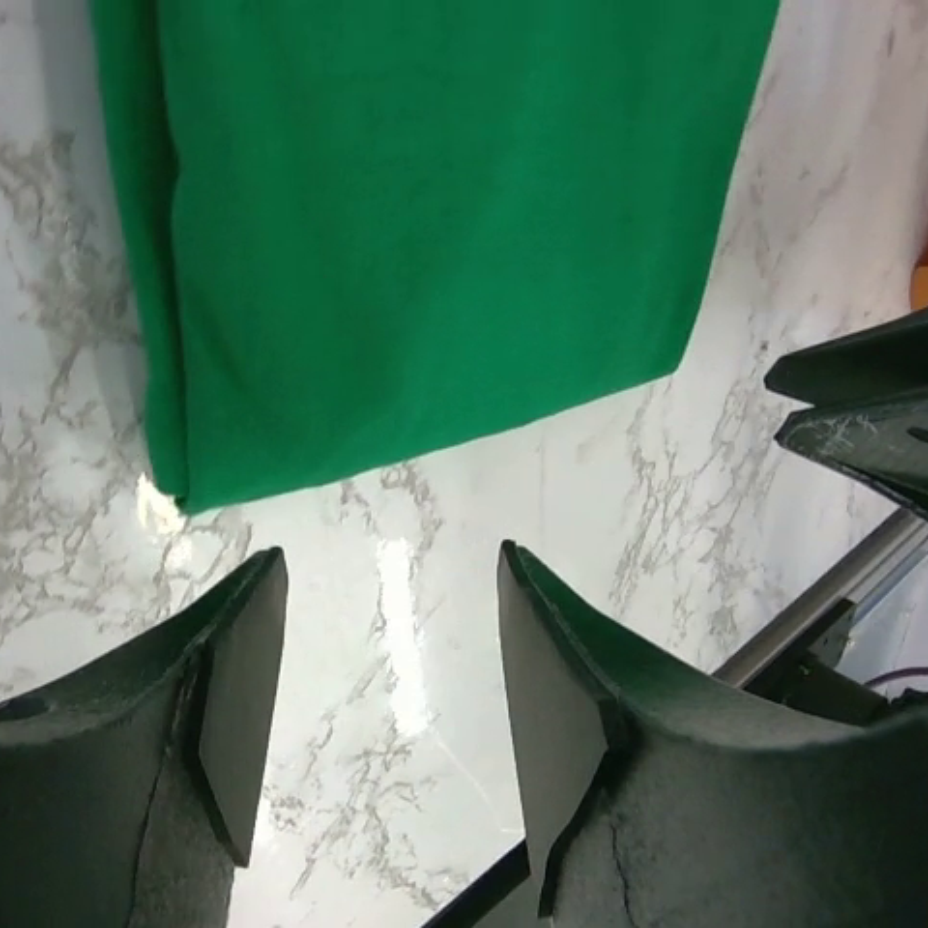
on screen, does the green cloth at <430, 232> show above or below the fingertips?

above

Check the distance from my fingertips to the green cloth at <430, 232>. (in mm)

roughly 88 mm

